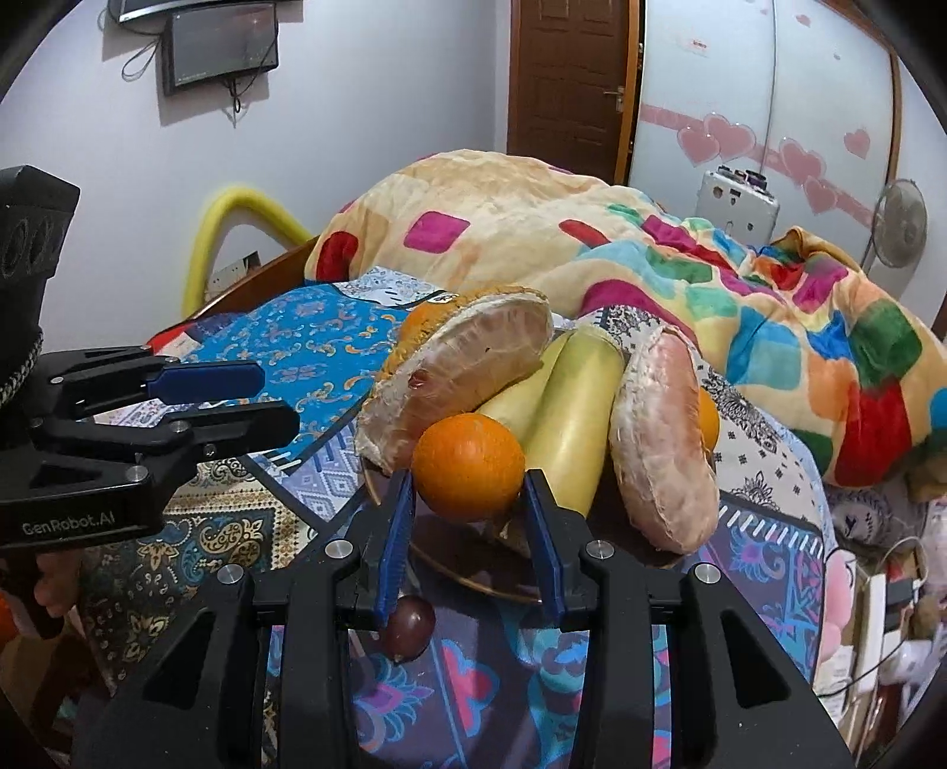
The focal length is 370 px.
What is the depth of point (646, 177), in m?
1.464
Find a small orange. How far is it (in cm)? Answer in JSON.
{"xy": [467, 455], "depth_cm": 10.4}
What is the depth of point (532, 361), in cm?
18.1
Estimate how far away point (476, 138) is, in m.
2.064
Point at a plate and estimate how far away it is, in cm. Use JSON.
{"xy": [449, 571], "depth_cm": 12.7}
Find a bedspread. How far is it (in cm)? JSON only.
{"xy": [295, 337], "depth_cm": 28.4}
